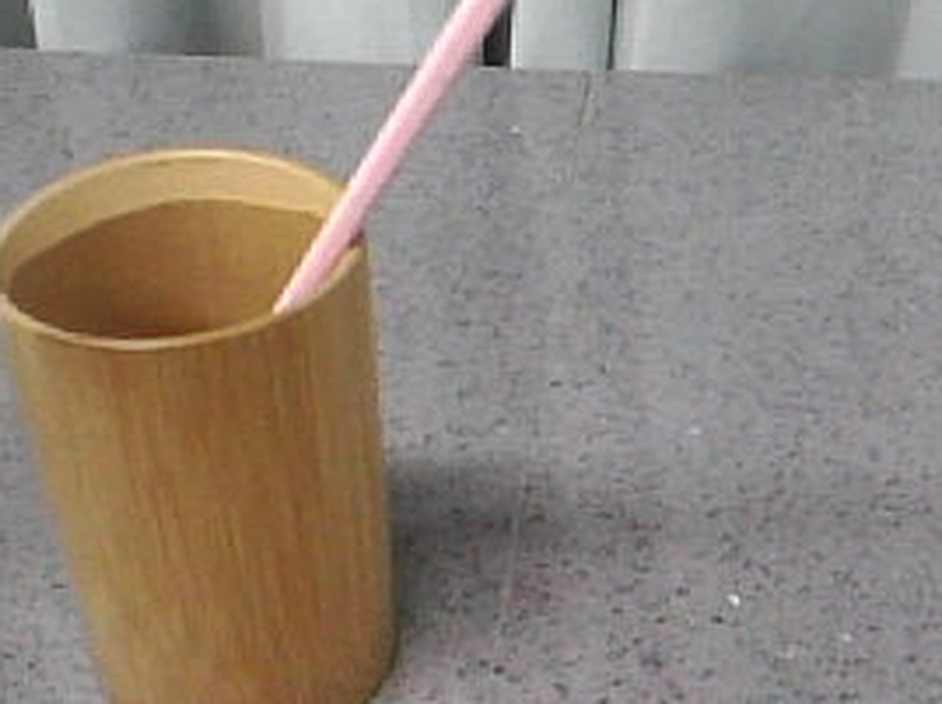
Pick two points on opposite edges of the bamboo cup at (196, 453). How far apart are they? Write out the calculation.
Physical size ≈ 7.5 cm
Edges: (50, 498), (375, 400)
Apparent size = √((375 - 50)² + (498 - 400)²) = 339 px
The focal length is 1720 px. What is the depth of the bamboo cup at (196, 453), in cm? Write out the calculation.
Depth = focal length × physical size / apparent size = 1720 × 7.5 / 339 = 38.1 cm
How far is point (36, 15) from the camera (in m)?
0.723
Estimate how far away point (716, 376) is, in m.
0.546
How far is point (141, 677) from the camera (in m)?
0.416
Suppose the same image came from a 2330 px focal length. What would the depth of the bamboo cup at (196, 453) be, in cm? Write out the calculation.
Depth = focal length × physical size / apparent size = 2330 × 7.5 / 339 = 51.5 cm
